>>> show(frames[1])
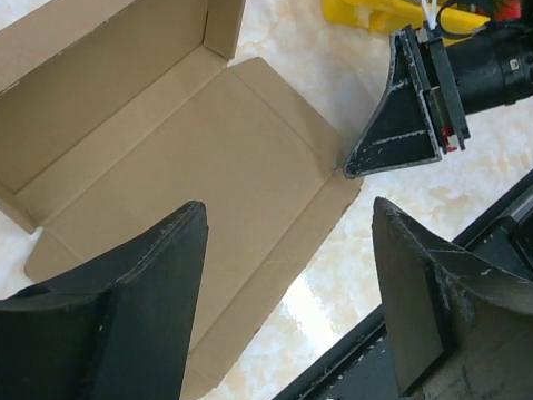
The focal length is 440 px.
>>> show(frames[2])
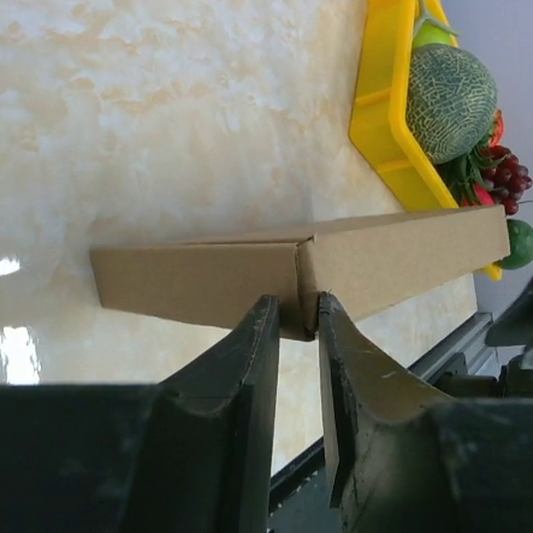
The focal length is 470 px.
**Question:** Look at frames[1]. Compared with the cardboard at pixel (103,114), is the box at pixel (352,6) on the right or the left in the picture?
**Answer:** Right

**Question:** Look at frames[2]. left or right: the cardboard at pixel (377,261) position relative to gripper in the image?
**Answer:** Right

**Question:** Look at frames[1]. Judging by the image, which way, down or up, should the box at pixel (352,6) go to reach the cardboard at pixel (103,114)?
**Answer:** Down

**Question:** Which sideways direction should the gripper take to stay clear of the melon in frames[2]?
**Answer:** Left

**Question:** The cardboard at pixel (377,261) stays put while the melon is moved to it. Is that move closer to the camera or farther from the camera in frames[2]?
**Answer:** Closer

